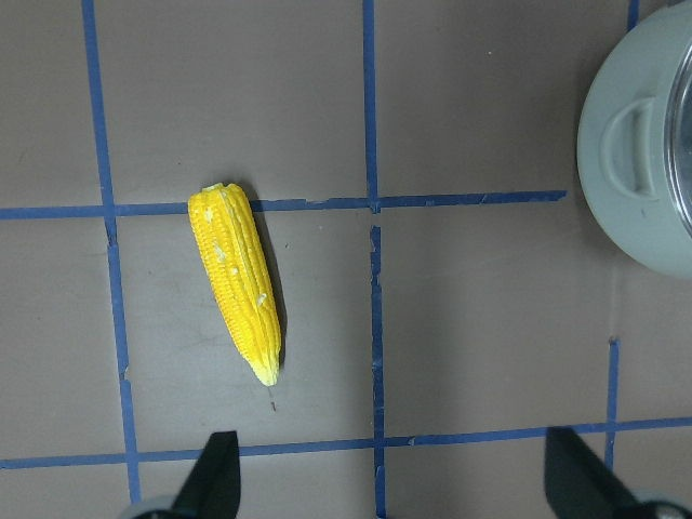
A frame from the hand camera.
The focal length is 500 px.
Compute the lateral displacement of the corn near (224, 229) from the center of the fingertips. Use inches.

4.5 inches to the left.

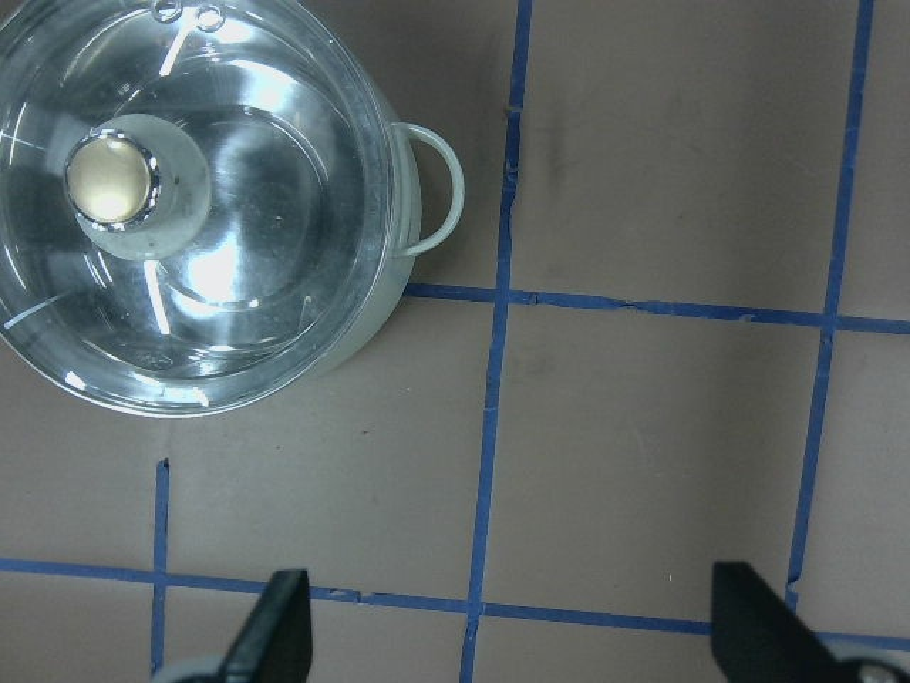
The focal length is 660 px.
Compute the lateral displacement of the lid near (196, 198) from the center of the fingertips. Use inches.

5.4 inches to the left.

